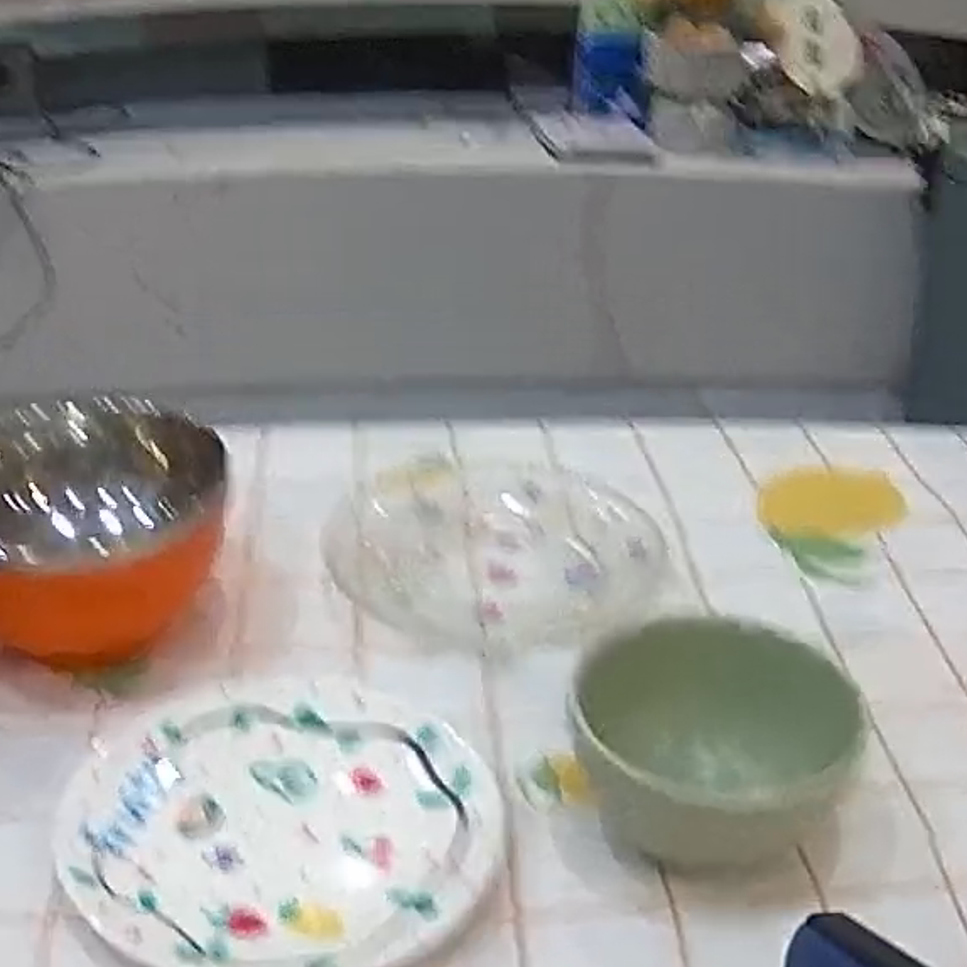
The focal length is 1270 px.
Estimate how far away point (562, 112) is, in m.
1.755
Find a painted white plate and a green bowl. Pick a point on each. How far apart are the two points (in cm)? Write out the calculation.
Painted white plate: pixel (280, 829), depth: about 42.7 cm
Green bowl: pixel (716, 741), depth: about 44.1 cm
Gap in the image plane: about 15.6 cm
Depth gap = 44.1 - 42.7 = 1.4 cm
Straight-line distance = sqrt(gap in the image plane^2 + depth gap^2) = sqrt(15.6^2 + 1.4^2) = 15.7 cm
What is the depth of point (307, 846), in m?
0.421
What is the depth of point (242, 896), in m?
0.400
